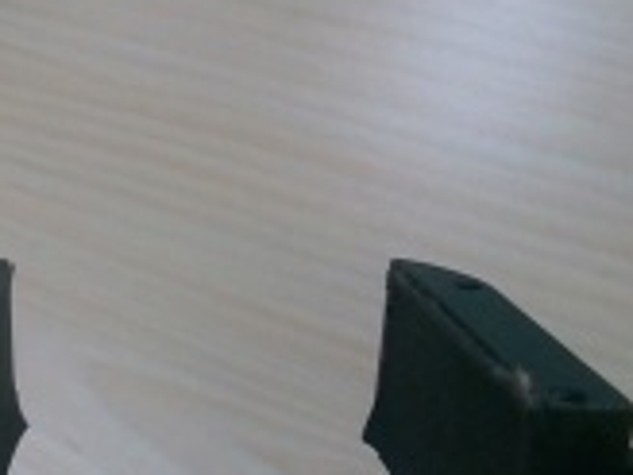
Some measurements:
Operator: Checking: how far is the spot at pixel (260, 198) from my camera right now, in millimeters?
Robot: 256 mm.
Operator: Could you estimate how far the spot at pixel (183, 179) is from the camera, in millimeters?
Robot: 258 mm.
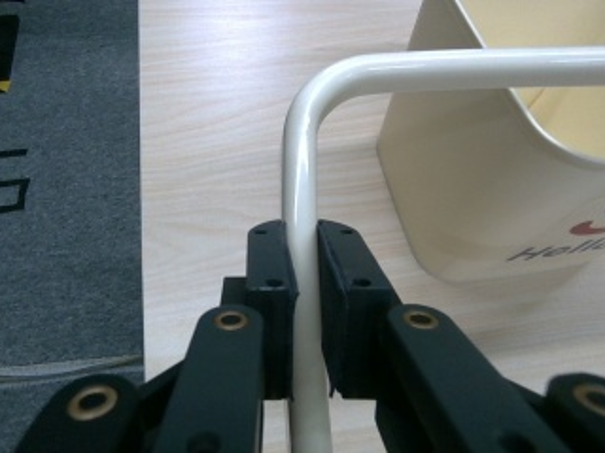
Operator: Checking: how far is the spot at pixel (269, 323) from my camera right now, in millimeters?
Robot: 78 mm.
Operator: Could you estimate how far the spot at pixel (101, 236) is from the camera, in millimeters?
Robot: 945 mm.
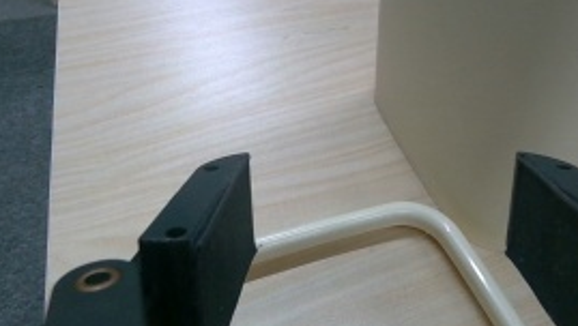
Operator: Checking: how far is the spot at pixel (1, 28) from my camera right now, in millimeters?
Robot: 1519 mm.
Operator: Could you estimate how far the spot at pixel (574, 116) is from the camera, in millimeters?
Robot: 148 mm.
